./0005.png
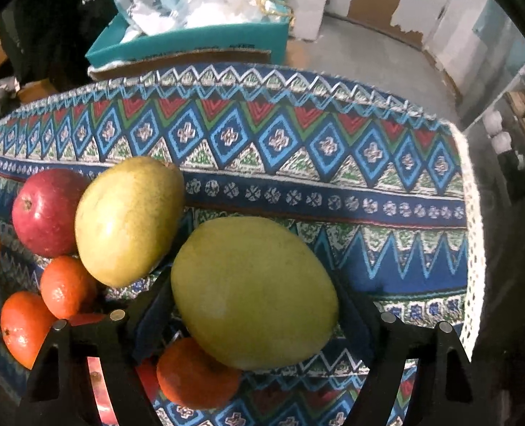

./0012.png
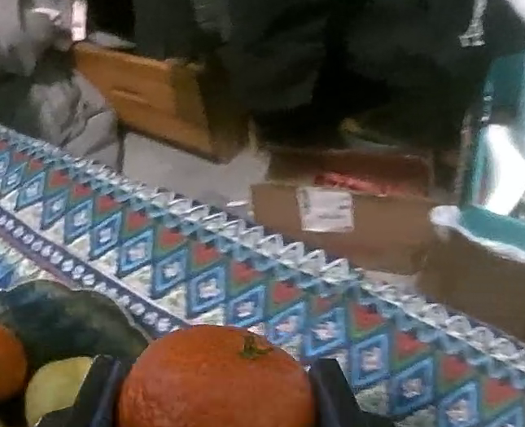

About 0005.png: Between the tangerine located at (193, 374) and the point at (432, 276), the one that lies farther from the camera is the point at (432, 276).
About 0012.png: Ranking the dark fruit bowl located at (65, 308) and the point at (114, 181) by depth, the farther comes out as the point at (114, 181).
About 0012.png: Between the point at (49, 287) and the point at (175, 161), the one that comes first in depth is the point at (49, 287).
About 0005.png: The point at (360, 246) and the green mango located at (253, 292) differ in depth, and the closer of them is the green mango located at (253, 292).
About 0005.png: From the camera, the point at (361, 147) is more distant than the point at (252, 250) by 7 cm.
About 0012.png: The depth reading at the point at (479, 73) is 52 cm.
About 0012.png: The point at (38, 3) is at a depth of 87 cm.
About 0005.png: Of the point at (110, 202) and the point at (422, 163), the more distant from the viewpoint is the point at (422, 163).
